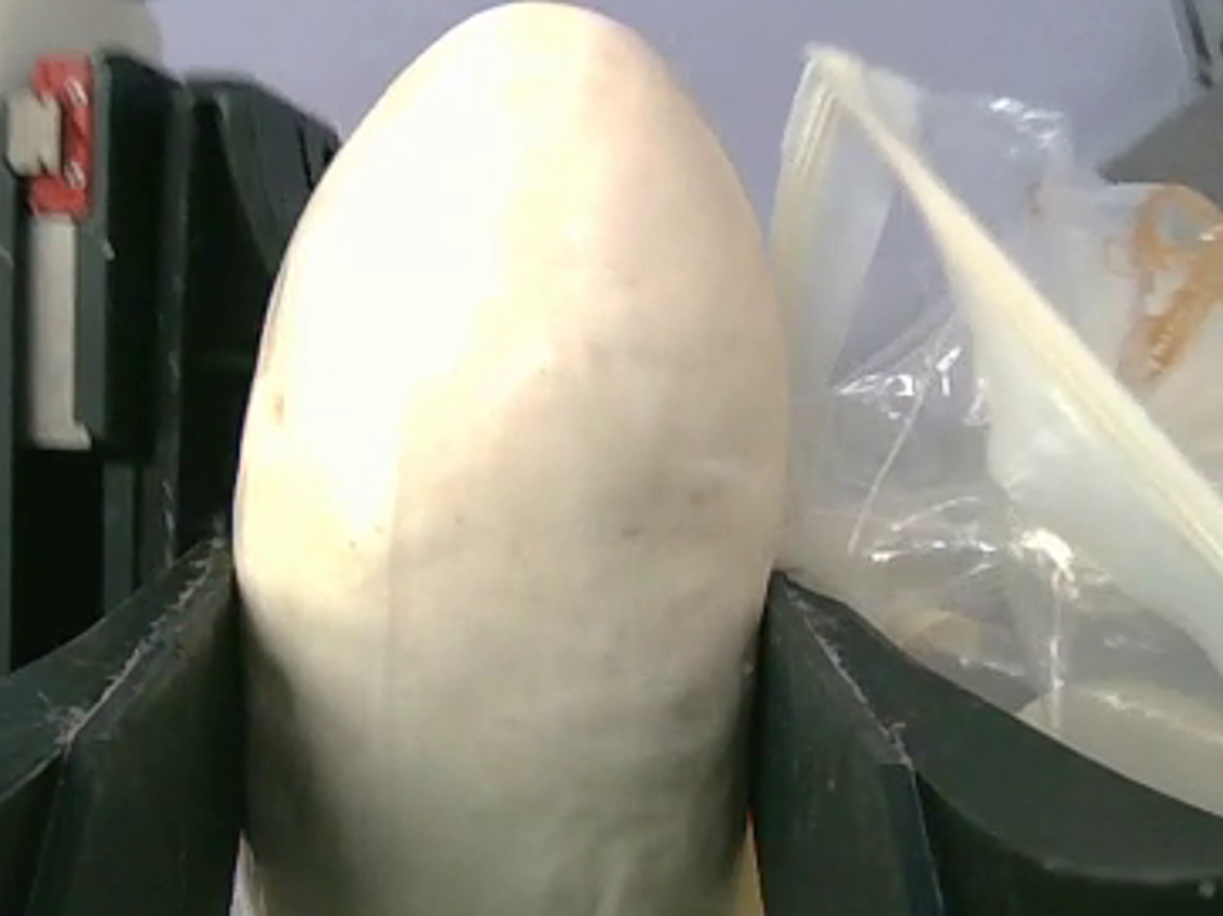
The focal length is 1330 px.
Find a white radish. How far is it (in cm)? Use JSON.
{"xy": [511, 464], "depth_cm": 11.1}
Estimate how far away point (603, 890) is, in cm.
12.1
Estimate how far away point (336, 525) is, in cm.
11.6
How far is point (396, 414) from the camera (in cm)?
11.3
